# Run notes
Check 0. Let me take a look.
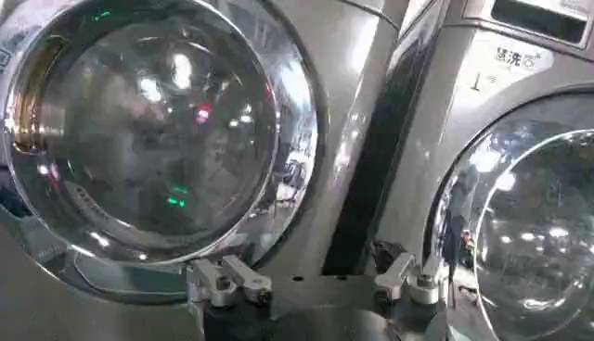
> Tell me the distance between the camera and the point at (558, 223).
It's about 60.5 centimeters away.
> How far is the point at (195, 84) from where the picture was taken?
The camera is 57.4 centimeters from the point at (195, 84).
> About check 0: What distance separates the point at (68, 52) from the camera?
Somewhere near 53.6 centimeters.
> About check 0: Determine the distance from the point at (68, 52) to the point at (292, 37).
About 39.6 centimeters, straight-line.
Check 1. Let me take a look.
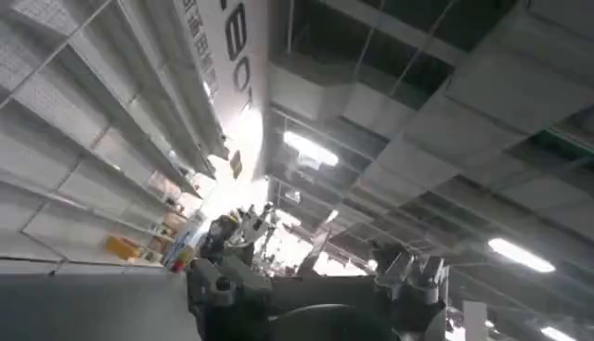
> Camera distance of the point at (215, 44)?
Close to 305.0 centimeters.
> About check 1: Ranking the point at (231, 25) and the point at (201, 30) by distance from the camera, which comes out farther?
It would be the point at (231, 25).
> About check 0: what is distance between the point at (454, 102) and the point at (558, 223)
I'd say 33.1 centimeters.
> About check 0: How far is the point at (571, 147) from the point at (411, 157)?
Just about 31.3 centimeters.
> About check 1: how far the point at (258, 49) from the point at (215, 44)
It comes to 111.7 centimeters.
